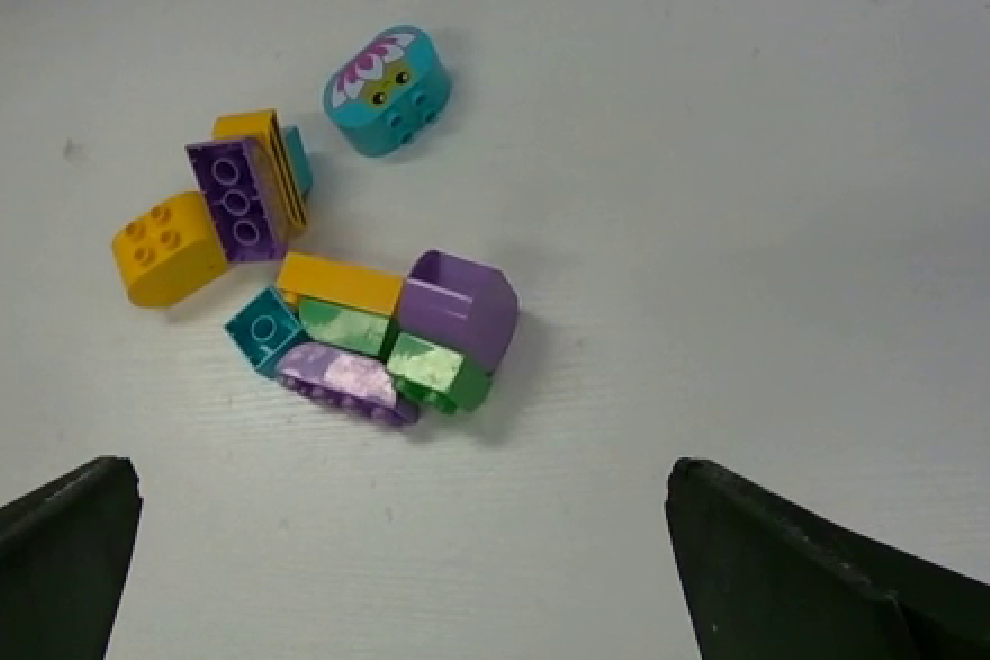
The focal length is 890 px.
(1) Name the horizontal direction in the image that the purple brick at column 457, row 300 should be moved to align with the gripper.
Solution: left
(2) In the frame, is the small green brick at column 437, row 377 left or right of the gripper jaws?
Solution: right
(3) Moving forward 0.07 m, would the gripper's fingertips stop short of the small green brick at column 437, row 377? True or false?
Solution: true
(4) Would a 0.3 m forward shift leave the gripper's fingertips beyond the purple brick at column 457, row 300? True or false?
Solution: true
